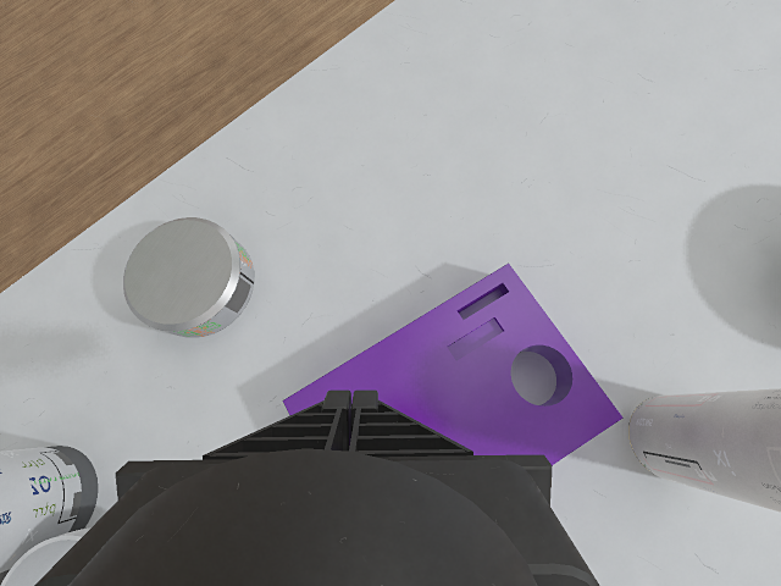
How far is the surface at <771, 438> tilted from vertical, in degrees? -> 0°
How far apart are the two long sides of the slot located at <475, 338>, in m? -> 0.011 m
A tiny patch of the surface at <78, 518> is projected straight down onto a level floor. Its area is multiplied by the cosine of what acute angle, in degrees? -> 89°
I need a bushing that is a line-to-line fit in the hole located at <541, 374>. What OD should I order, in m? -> 0.038 m
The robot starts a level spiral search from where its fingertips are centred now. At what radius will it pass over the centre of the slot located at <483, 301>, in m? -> 0.098 m
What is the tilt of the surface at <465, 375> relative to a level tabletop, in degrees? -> 0°
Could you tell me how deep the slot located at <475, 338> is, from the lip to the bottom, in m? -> 0.004 m
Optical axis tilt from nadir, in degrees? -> 16°
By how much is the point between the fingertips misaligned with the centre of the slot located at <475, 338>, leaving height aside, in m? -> 0.077 m
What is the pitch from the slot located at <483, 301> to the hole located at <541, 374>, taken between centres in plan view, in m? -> 0.058 m
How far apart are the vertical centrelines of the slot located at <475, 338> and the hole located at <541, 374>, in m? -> 0.046 m
